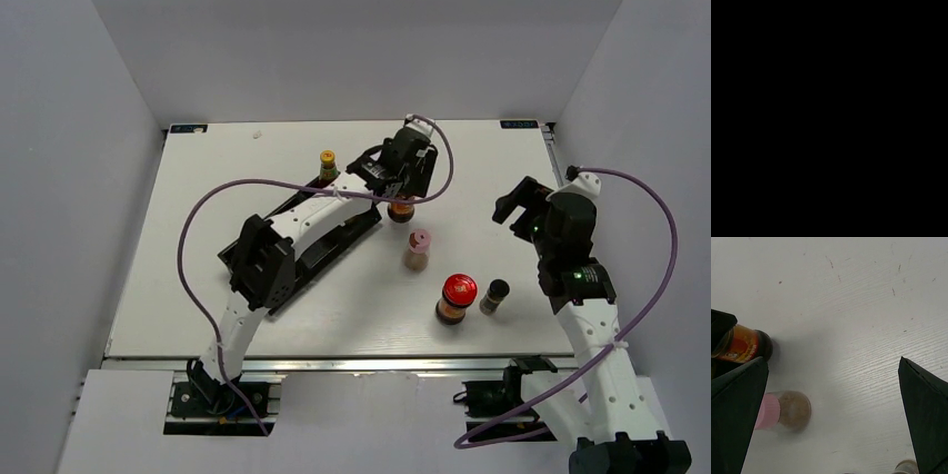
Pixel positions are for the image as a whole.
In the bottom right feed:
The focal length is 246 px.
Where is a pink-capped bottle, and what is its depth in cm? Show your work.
Pixel: (777, 411)
Endpoints: (782, 426), (784, 391)
Span in the image = sqrt((784 - 782)**2 + (426 - 391)**2) = 35 px
Physical span ~ 5.0 cm
Distance from the camera = focal length * physical span / span in the image = 246 * 5.0 / 35 = 35.1 cm
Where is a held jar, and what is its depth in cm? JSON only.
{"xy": [743, 344], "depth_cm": 37.5}
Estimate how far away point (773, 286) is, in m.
0.49
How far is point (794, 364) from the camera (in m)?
0.43
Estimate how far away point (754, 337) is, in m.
0.40
